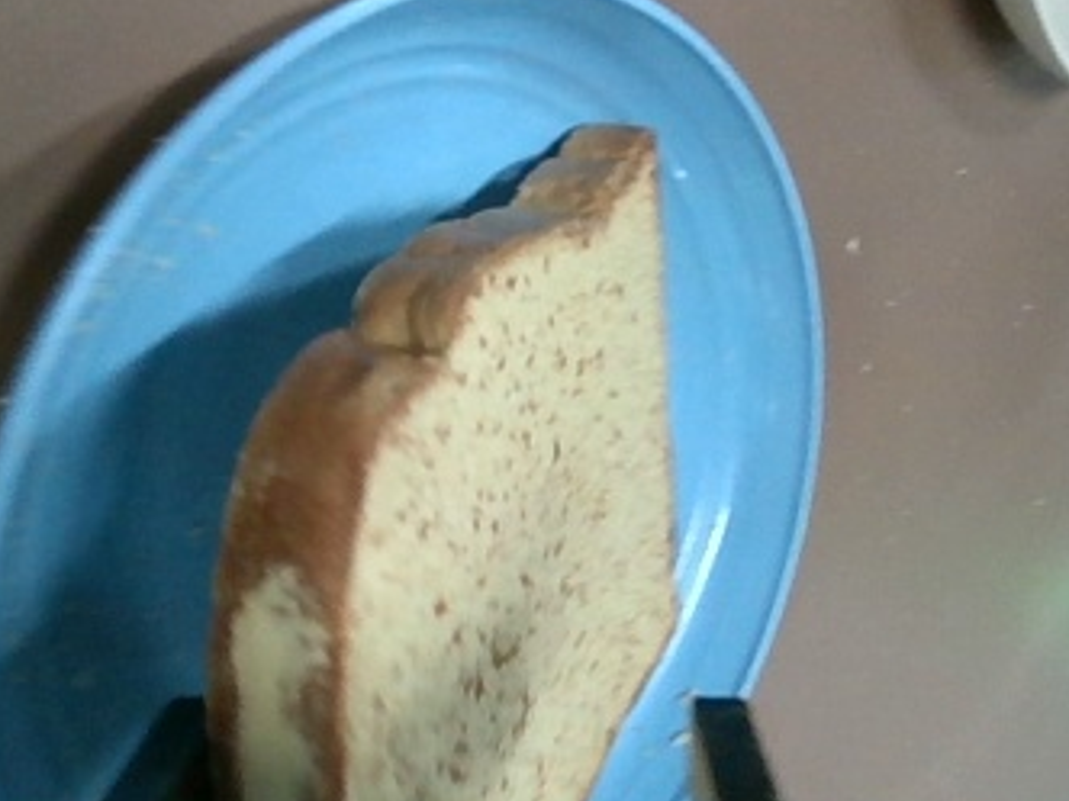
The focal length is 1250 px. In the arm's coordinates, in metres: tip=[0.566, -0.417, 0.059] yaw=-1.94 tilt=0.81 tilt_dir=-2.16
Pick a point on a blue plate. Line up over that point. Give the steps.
Blue plate: pixel (410, 94)
Spot straight below the gripper: (459, 755)
Offset right in the picture ~ 0.049 m (measured in the arm's xy plane; from this camera angle, the point appears left of the landing spot)
Offset up in the picture ~ 0.079 m
Picture right, in the arm's axes = (cos(yaw), sin(yaw)) = (cos(-1.94), sin(-1.94)) = (-0.361, -0.933)
Picture up, in the arm's axes = (-sin(yaw), cos(yaw)) = (0.933, -0.361)
Move = offset right * picture right + offset up * picture up = 0.049 * (-0.361, -0.933) + 0.079 * (0.933, -0.361) = (0.056, -0.074) m
Target = tip + move = (0.566, -0.417) + (0.056, -0.074) = (0.622, -0.491) m
Distance to move = sqrt(0.056**2 + (-0.074)**2) = 0.093 m
Lined up before the move (within 0.02 m)? 0.093 >= 0.02, so no
